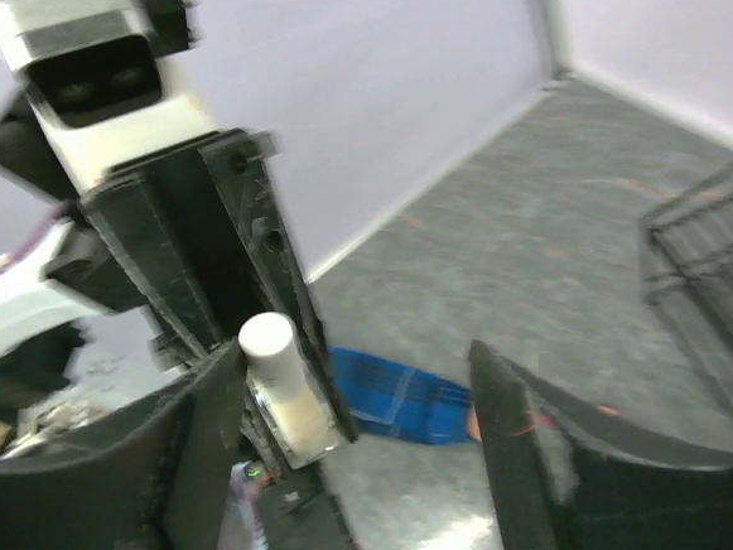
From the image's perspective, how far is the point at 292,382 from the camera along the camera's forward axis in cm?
15.4

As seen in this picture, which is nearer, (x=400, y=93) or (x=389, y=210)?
(x=400, y=93)

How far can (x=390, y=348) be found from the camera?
744 mm

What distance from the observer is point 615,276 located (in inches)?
25.27

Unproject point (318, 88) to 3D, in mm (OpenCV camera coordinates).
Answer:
(-74, -287, 764)

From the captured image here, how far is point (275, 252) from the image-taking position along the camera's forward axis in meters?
0.20

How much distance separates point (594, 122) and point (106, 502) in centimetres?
87.7

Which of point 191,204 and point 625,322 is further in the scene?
point 625,322

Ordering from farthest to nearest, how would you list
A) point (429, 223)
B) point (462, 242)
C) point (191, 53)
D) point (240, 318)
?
point (429, 223) > point (462, 242) > point (191, 53) > point (240, 318)

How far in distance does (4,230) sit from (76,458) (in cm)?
78.0

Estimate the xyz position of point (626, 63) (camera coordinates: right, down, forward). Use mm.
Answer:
(407, -331, 773)

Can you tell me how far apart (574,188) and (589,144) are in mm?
90

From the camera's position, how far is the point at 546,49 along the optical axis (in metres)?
0.89

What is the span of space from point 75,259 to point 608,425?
31.8 cm

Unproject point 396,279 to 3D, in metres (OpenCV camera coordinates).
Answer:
(0.050, 0.008, 0.811)

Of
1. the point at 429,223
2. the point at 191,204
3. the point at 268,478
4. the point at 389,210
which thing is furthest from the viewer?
the point at 389,210

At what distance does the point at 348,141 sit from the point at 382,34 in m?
0.17

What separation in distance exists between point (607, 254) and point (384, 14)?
18.68 inches

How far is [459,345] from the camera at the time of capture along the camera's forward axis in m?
0.69

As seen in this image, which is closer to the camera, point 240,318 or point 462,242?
point 240,318

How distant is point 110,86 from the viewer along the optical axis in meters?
0.17

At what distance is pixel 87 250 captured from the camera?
0.30 metres

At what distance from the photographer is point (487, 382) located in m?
0.12
